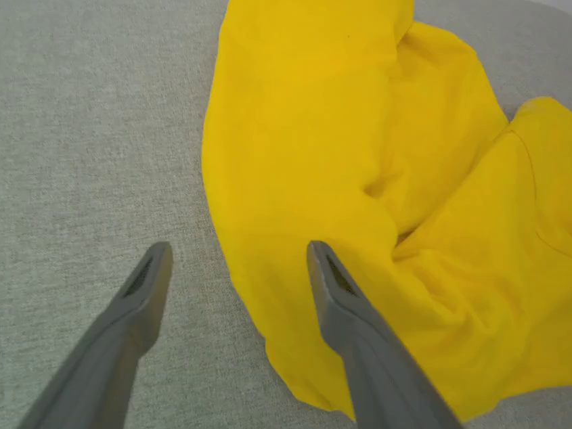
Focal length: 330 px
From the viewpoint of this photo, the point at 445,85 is 238 mm away.
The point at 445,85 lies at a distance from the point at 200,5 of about 195 mm.
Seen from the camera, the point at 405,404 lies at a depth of 61 mm.
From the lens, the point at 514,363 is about 144 mm away.
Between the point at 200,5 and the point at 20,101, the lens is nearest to the point at 20,101.
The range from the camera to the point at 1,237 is 134 mm.
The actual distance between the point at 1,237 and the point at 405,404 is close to 166 mm.
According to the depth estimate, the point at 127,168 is 164 mm from the camera.
